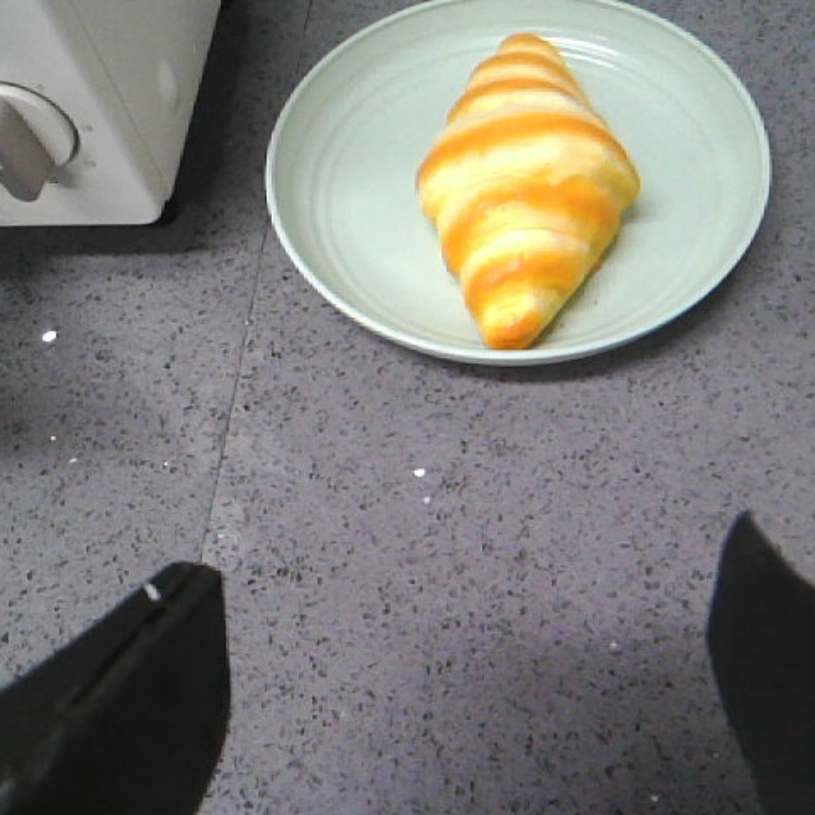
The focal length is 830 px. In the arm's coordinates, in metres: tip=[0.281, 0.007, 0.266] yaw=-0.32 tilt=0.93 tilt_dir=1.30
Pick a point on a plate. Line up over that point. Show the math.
Plate: at (359, 123)
Going straight down, the gripper lands at: (508, 778)
Gap right in the picture ≈ -0.051 m
Gap up in the picture ≈ 0.263 m
Picture right, in the arm's axes = (cos(yaw), sin(yaw)) = (cos(-0.32), sin(-0.32)) = (0.949, -0.315)
Picture up, in the arm's axes = (-sin(yaw), cos(yaw)) = (0.315, 0.949)
Move = gap right × picture right + gap up × picture up = -0.051 × (0.949, -0.315) + 0.263 × (0.315, 0.949) = (0.034, 0.266) m
Target = tip + move = (0.281, 0.007) + (0.034, 0.266) = (0.315, 0.273) m
Distance to move = √(0.034² + 0.266²) = 0.268 m
Already lined up (within 0.02 m)? 0.268 ≥ 0.02, so no
